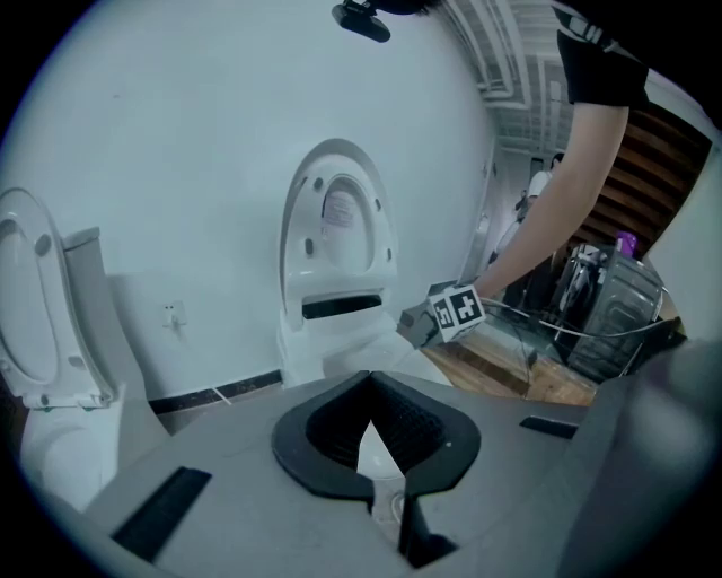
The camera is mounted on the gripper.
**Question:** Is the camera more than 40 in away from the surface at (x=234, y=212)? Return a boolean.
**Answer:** false

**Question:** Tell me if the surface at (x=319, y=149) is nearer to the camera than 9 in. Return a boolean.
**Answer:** false

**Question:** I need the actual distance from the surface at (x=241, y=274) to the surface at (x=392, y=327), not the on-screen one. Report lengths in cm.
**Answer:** ~54.6 cm

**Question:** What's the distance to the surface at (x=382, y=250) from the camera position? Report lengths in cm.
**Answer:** ~56.5 cm

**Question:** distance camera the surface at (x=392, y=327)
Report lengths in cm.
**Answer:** ~63.3 cm

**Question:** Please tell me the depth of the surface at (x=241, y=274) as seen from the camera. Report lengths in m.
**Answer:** ~0.454 m

